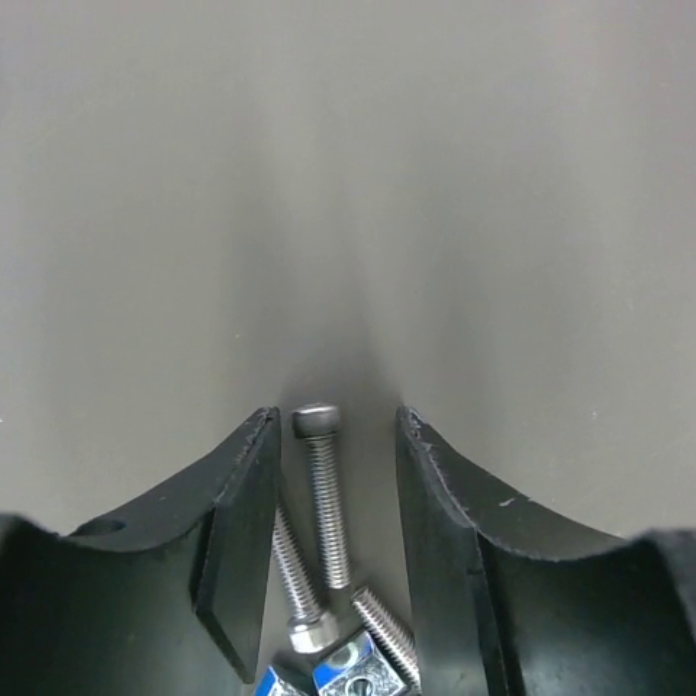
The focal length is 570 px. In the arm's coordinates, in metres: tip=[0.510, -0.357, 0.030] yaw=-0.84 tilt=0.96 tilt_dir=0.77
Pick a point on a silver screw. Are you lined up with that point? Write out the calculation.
Silver screw: pixel (325, 499)
Going straight down, the gripper lands at: (336, 421)
Gap right in the picture ~ -0.002 m
Gap up in the picture ~ -0.021 m
Picture right, in the arm's axes = (cos(yaw), sin(yaw)) = (cos(-0.84), sin(-0.84)) = (0.667, -0.745)
Picture up, in the arm's axes = (-sin(yaw), cos(yaw)) = (0.745, 0.667)
Move = gap right * picture right + gap up * picture up = -0.002 * (0.667, -0.745) + (-0.021) * (0.745, 0.667) = (-0.017, -0.013) m
New position = tip + move = (0.510, -0.357) + (-0.017, -0.013) = (0.493, -0.370) m
Distance to move = sqrt((-0.017)**2 + (-0.013)**2) = 0.021 m
Lined up (within 0.02 m)? 0.021 >= 0.02, so no
